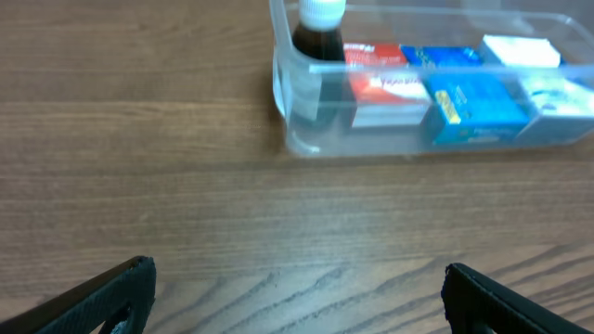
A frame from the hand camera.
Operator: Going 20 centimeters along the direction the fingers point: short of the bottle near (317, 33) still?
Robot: no
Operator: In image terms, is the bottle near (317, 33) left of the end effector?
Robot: no
